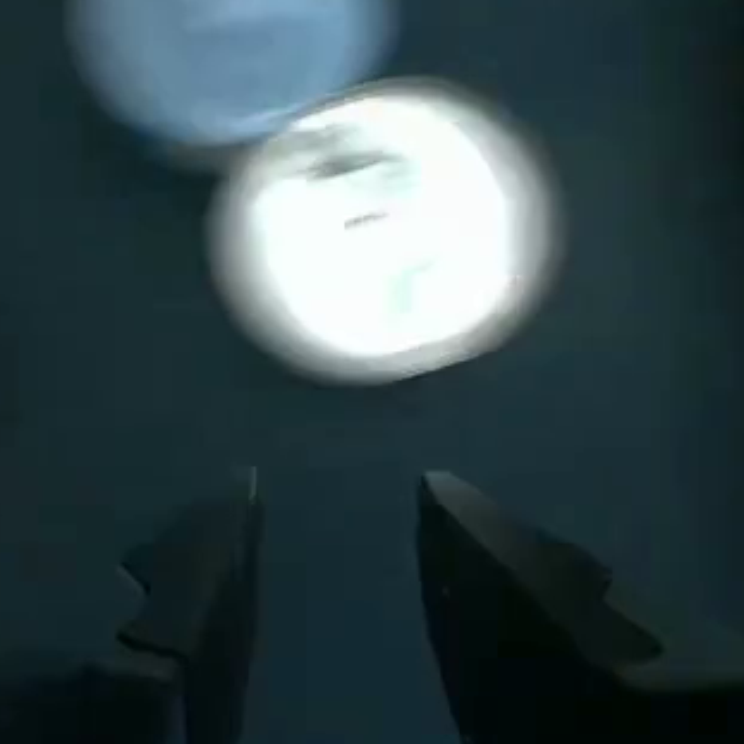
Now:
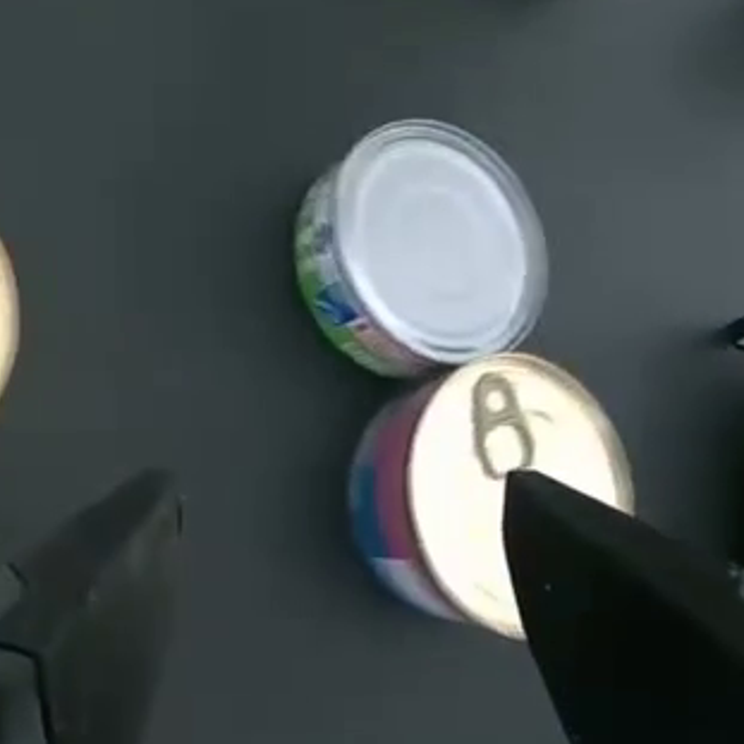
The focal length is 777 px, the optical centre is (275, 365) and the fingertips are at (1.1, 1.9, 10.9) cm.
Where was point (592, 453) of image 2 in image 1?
[470, 155]
